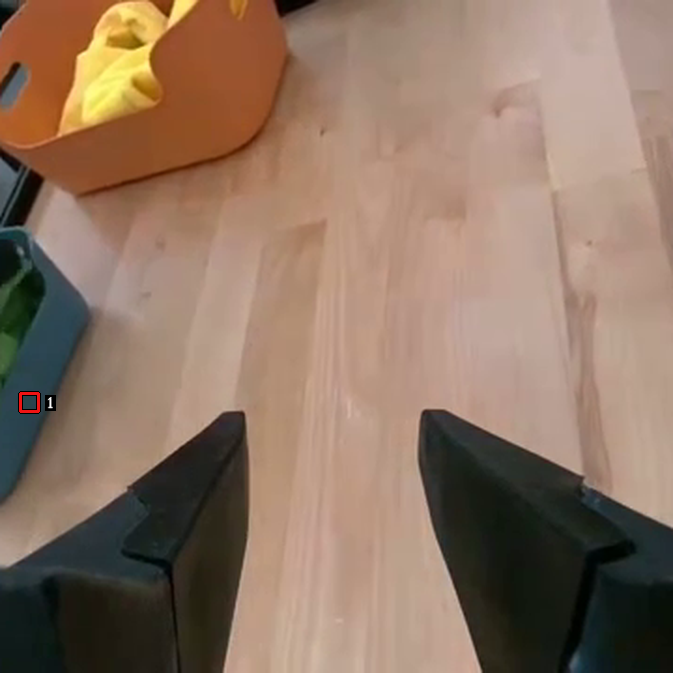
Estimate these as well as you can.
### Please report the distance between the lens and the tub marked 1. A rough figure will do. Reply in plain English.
From where the picture was taken, the tub marked 1 is about 43 centimeters away.

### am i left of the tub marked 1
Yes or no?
No.

